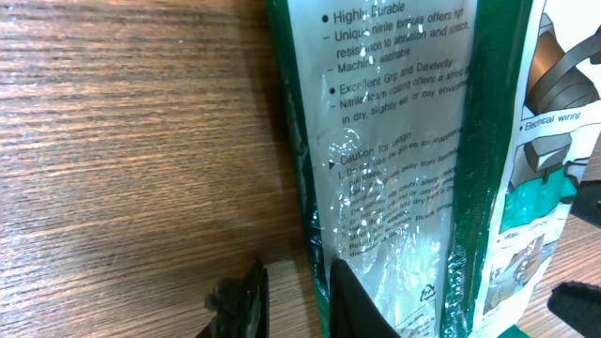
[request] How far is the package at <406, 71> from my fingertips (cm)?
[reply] 6.7 cm
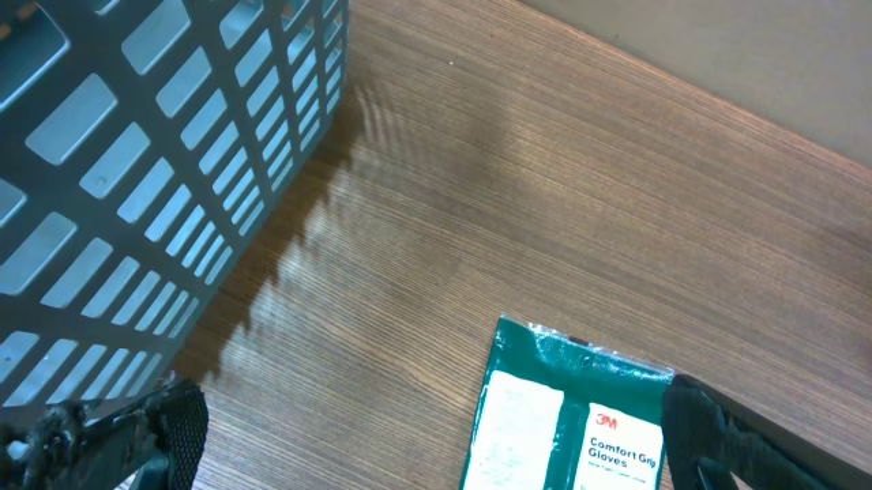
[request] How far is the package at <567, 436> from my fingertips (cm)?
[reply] 24.4 cm
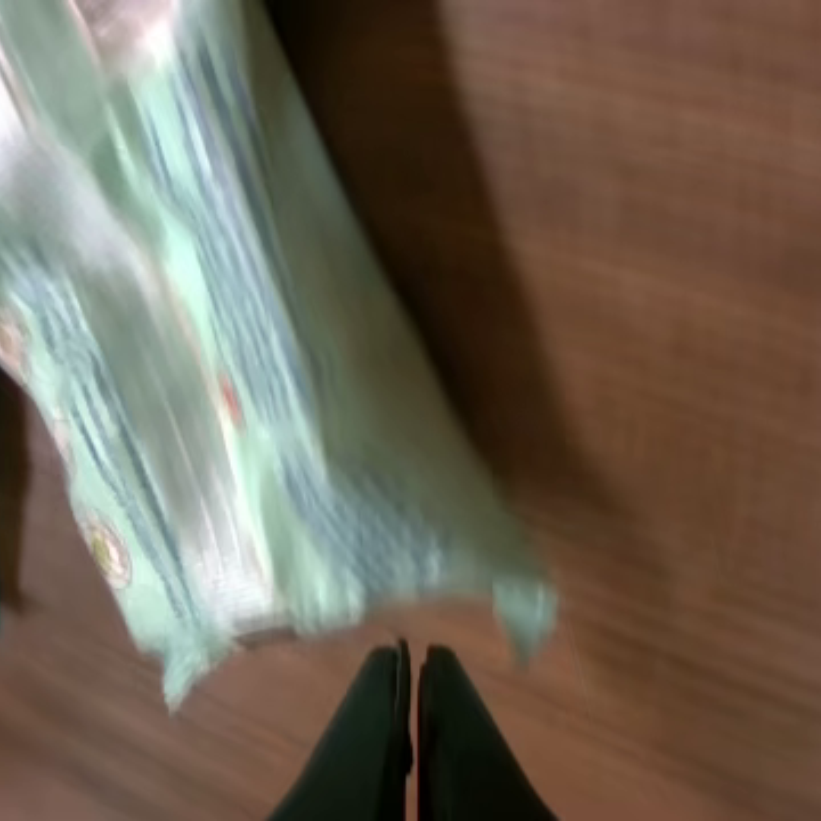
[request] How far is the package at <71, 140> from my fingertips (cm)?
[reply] 7.9 cm
